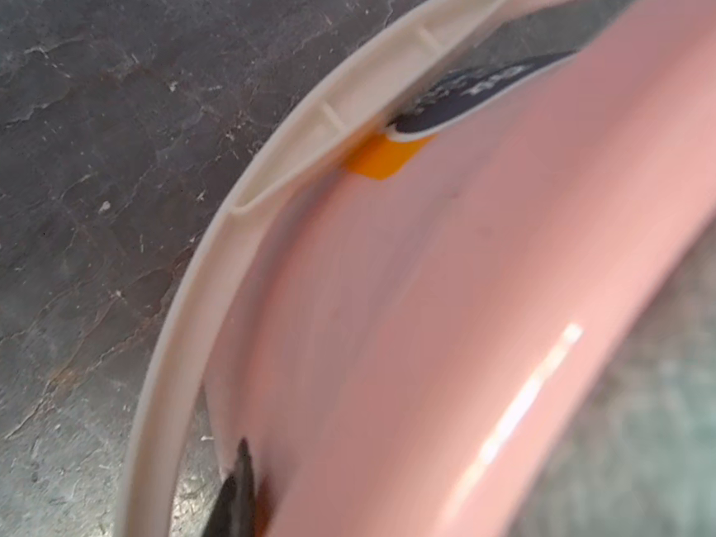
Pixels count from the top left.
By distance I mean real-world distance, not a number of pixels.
line length point (101, 401) to point (219, 40): 0.157 m.
nearest to cam (point (12, 373)|point (219, 40)): Point (12, 373).
distance from camera to point (101, 401): 0.222 m.
depth reading for point (75, 89): 0.214 m.
camera range to point (200, 38): 0.238 m.
distance from camera to point (50, 297): 0.212 m.
line length point (50, 297) to point (38, 196): 0.039 m.
point (38, 196) observed depth: 0.208 m.
